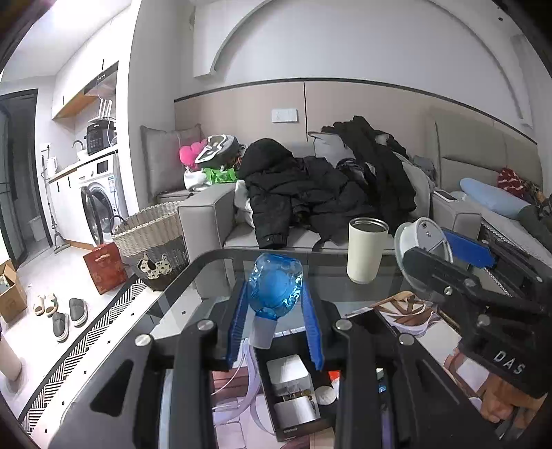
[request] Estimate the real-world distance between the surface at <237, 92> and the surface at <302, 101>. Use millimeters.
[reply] The distance is about 475 mm.
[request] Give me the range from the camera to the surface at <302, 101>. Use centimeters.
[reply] The camera is 124.3 cm from the surface at <302, 101>.
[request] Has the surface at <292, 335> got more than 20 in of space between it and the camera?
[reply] no
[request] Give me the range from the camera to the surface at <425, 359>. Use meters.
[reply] 0.051 m, roughly.
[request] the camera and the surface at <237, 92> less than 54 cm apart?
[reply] no
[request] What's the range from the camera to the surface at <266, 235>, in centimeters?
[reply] Depth: 81.4 cm.
